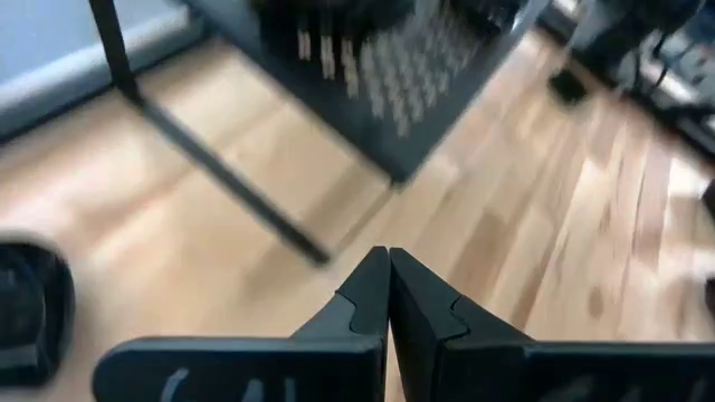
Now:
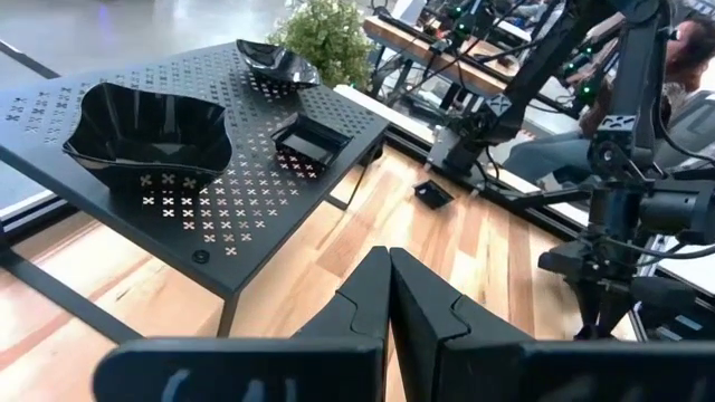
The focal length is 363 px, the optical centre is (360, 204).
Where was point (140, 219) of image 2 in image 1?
[297, 73]
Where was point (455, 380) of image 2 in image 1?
on the gripper
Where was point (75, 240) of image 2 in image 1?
[196, 85]
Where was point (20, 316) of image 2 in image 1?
[157, 158]
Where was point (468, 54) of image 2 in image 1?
out of view
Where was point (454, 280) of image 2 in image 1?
[578, 192]
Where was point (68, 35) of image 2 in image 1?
out of view
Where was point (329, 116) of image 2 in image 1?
out of view
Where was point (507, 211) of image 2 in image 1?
[652, 120]
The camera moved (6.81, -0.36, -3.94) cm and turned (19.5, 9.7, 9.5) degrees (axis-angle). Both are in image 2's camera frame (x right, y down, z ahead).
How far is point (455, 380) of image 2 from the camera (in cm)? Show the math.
In image 1: it moves with the camera, so can't triangulate
Depth by eye ~ 5.5 cm
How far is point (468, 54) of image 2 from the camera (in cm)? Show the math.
In image 1: out of view, so can't triangulate
Depth by eye ~ 186.0 cm
